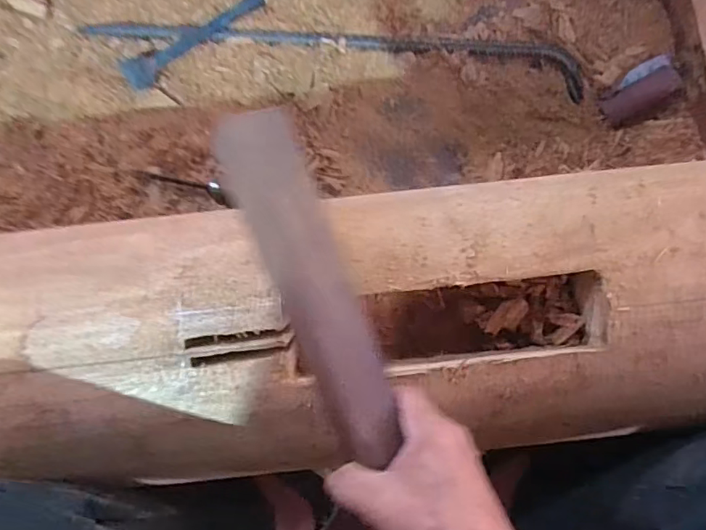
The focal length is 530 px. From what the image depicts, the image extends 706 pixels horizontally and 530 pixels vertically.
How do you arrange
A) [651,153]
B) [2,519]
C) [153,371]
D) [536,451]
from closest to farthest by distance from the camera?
[2,519] → [153,371] → [536,451] → [651,153]

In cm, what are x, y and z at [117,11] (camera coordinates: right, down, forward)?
(-37.1, -39.8, 83.7)

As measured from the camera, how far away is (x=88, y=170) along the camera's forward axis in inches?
31.34

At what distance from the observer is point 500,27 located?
2.697 feet

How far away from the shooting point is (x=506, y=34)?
82.1cm

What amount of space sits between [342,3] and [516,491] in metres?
0.734

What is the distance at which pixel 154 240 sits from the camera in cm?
47.8

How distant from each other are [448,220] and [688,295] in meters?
0.200

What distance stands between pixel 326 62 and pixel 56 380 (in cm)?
58.5

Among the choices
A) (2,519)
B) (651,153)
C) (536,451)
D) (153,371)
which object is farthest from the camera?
(651,153)

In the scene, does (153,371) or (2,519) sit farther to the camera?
(153,371)

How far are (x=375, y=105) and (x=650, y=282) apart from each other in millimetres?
514

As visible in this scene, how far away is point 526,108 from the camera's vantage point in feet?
2.621

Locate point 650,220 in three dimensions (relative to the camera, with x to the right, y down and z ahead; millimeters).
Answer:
(249, -37, 446)

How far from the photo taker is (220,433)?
1.451 feet

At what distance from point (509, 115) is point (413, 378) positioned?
521mm

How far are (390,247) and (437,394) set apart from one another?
127mm

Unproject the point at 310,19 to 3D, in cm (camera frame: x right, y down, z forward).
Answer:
(-6.6, -38.1, 82.7)

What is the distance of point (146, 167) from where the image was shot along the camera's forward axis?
0.802 meters

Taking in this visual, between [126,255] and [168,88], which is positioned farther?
[168,88]

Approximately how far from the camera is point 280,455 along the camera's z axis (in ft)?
1.501

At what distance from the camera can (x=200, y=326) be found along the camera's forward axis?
43.1 cm

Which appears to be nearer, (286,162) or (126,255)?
(286,162)
